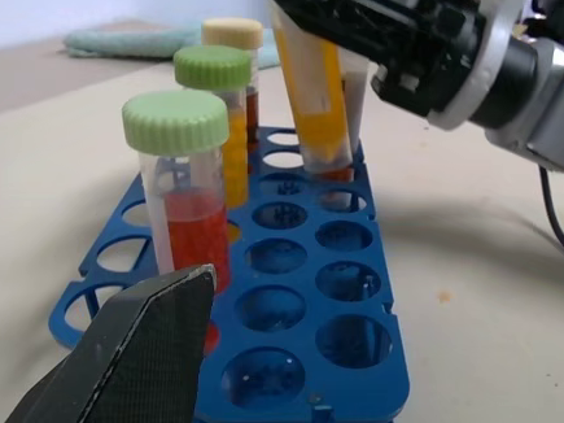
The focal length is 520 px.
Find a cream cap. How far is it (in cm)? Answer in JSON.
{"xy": [234, 35], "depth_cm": 27.7}
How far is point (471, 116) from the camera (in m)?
0.269
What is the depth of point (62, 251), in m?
0.285
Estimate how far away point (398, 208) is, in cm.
35.5
